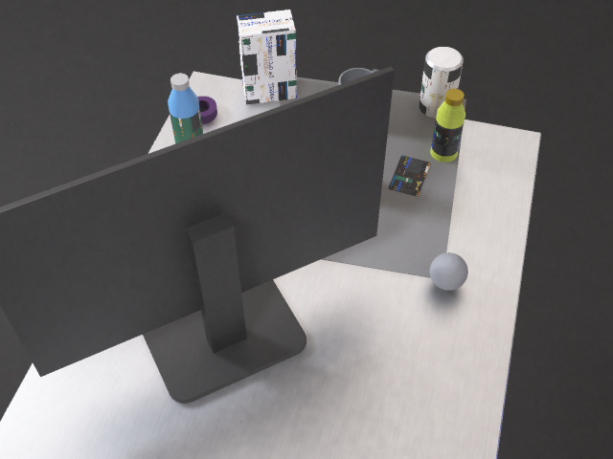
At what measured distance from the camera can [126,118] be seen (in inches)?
104.39

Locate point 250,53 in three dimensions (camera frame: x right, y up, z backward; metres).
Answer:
(-0.101, 0.318, -1.427)

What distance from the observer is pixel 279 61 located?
145.4 centimetres

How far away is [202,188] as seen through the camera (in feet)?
3.090

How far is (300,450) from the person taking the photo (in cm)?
109.0

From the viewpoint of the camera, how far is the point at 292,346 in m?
1.181

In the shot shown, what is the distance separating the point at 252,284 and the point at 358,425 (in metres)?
0.248

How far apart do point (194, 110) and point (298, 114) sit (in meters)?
0.476

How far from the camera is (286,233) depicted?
1.091m

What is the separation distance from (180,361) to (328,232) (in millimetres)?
290

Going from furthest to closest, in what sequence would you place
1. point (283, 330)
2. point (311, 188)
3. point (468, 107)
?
point (468, 107), point (283, 330), point (311, 188)

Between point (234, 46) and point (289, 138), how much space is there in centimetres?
202.5

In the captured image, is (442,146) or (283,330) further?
(442,146)

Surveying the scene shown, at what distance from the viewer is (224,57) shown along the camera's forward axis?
2843mm

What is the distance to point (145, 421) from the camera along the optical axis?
43.97 inches

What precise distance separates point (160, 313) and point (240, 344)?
0.154 m

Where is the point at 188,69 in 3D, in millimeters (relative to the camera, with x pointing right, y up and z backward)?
(-420, 570, -2806)

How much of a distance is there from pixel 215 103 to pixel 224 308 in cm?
53.3

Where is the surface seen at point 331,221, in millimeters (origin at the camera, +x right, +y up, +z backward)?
(36, 11, -1121)

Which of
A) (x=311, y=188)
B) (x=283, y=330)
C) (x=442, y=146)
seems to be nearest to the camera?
(x=311, y=188)

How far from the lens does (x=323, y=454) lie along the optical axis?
1087mm

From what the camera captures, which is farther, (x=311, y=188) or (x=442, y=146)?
(x=442, y=146)
